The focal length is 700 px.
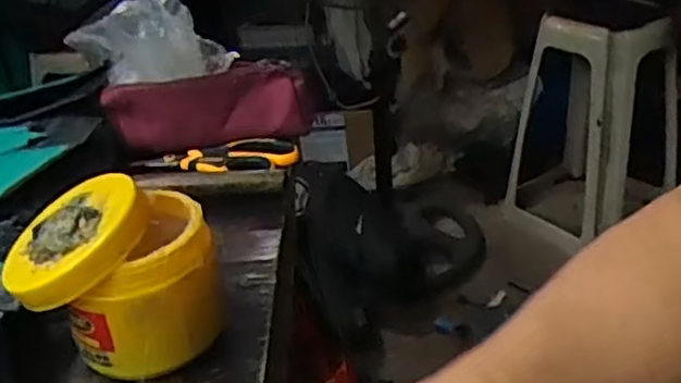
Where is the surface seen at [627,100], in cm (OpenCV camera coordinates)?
(61.6, -19.5, 151.1)

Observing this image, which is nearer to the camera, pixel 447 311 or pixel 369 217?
pixel 447 311

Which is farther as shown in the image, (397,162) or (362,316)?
(397,162)

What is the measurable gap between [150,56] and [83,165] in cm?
12.4

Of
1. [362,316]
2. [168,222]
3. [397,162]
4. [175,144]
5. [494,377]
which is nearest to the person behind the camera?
[494,377]

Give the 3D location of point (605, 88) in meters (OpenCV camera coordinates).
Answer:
(0.550, -0.214, 1.462)

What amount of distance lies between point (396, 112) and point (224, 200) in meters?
1.506

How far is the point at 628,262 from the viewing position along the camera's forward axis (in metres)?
0.329

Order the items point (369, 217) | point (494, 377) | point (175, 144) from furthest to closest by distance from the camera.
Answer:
point (369, 217) > point (175, 144) > point (494, 377)

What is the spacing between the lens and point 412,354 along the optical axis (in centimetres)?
150.2

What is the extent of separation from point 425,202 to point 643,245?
1688 millimetres

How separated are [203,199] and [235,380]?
22.6 cm

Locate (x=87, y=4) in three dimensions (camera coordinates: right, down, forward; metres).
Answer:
(-0.727, -0.536, 2.022)

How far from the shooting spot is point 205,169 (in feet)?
2.179

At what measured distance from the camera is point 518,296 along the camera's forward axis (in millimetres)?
1623

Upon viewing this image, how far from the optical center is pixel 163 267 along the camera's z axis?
0.397m

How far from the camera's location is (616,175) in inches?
61.06

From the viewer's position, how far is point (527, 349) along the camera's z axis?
11.77 inches

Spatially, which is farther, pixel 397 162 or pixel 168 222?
pixel 397 162

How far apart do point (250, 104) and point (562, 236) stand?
1216 mm

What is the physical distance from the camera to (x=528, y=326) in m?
0.309

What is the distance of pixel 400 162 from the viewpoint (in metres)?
2.084

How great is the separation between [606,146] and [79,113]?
1.164m
